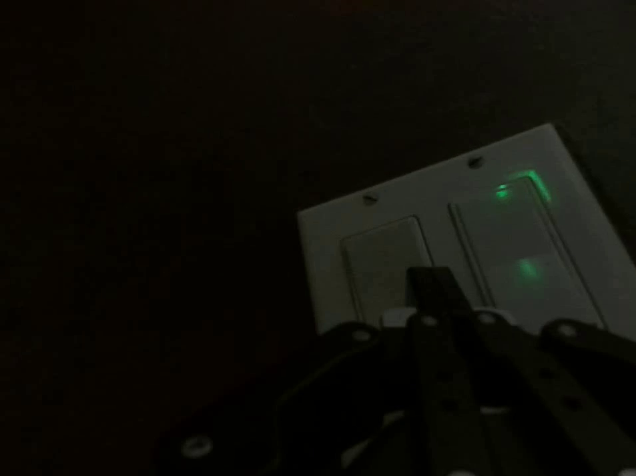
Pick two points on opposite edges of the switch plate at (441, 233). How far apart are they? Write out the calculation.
Real size ≈ 12.2 cm
Edge pixels: (298, 217), (621, 242)
Apparent size = √((621 - 298)² + (242 - 217)²) = 324 px
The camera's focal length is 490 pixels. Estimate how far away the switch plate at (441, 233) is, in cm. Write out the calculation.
Distance from the camera = focal length · real size / apparent size = 490 · 12.2 / 324 = 18.5 cm
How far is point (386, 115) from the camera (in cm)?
22.5
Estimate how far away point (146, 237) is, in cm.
23.8
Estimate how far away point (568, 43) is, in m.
0.212
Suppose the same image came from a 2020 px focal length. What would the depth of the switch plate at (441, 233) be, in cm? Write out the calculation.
Distance from the camera = focal length · real size / apparent size = 2020 · 12.2 / 324 = 76.1 cm
